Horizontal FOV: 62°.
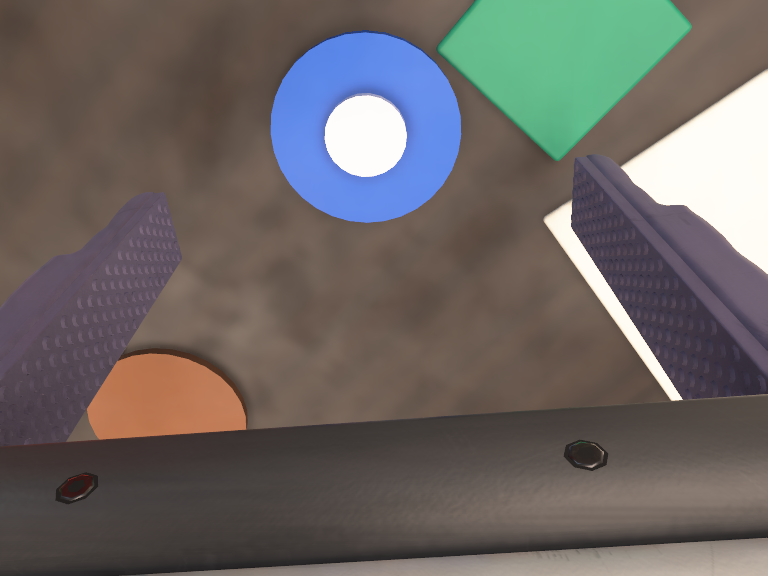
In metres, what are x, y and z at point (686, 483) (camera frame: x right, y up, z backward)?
(0.032, -0.020, -0.067)

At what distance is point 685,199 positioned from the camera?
237mm

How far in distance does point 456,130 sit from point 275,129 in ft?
0.205

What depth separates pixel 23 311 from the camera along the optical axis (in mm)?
138

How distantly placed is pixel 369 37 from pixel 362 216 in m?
0.062

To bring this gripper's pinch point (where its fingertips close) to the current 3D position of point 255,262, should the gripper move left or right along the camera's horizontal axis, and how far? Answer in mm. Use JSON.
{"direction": "left", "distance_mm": 46}

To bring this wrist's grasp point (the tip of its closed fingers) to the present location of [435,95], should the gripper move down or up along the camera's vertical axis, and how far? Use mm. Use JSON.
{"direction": "up", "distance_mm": 40}

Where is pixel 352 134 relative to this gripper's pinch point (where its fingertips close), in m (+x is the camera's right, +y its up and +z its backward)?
(-0.006, 0.027, -0.011)

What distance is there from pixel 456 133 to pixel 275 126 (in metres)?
0.063

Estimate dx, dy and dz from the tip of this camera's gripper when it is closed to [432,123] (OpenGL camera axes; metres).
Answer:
(0.021, 0.031, -0.014)

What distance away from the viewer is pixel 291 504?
69mm

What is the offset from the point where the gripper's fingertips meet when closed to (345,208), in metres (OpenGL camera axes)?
(-0.010, 0.004, -0.028)

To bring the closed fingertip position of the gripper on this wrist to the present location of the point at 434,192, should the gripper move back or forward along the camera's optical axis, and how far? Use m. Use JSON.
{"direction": "forward", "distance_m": 0.025}

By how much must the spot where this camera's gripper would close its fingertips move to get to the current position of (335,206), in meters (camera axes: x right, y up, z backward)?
(-0.013, 0.005, -0.028)

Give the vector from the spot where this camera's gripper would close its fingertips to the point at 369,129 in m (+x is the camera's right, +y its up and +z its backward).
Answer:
(-0.001, 0.028, -0.011)

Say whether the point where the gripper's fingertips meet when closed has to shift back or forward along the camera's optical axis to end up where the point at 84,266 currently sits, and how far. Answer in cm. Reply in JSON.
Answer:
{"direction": "back", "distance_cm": 5.0}

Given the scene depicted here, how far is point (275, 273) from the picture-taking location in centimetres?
25.5

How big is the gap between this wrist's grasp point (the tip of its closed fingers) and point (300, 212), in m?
0.045

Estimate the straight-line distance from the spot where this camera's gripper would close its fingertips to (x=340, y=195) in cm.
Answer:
3.0

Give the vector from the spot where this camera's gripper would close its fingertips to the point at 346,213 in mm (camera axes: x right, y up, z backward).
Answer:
(-10, 2, -29)
